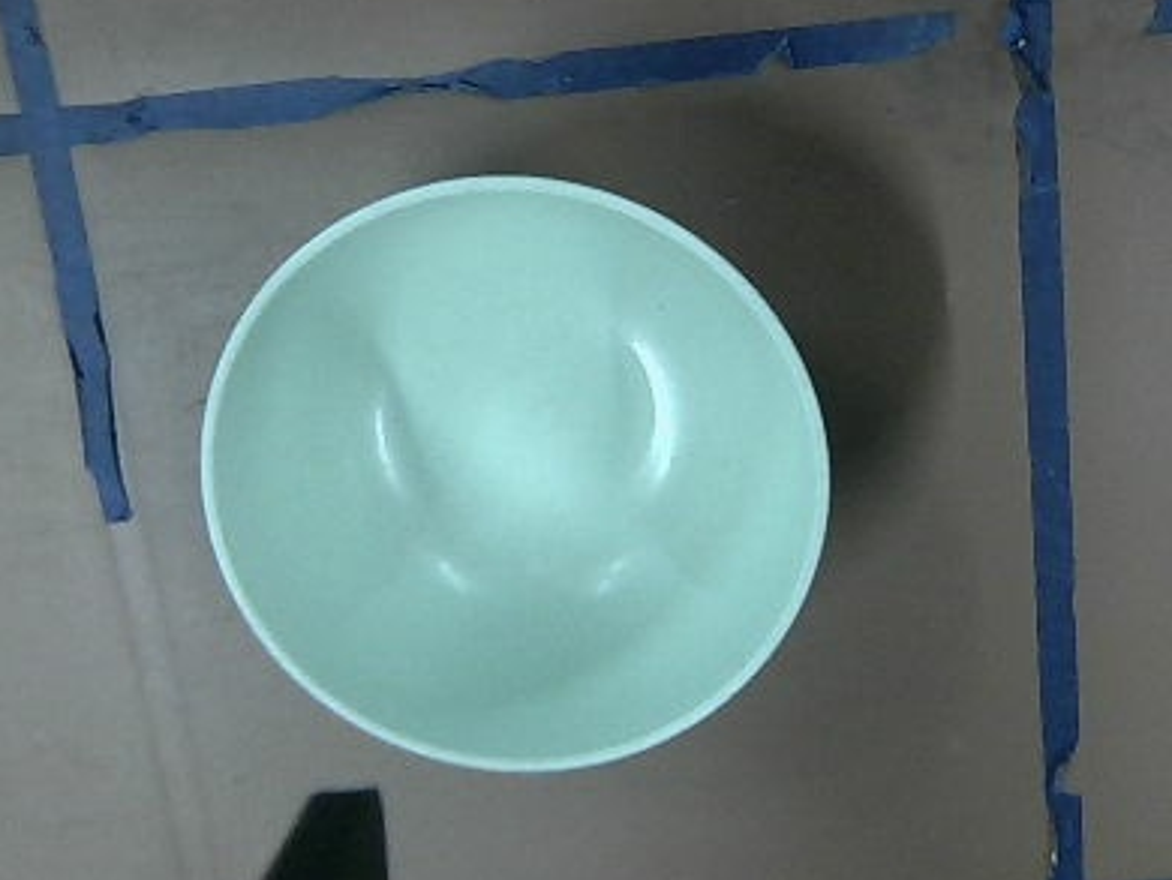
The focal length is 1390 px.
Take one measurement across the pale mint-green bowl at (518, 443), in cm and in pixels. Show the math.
True size ≈ 13.6 cm
Edge pixels: (202, 474), (827, 474)
Size in the image = 827 − 202 = 625 px
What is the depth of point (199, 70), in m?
0.333
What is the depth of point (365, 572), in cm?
33.9
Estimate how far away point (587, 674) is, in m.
0.340
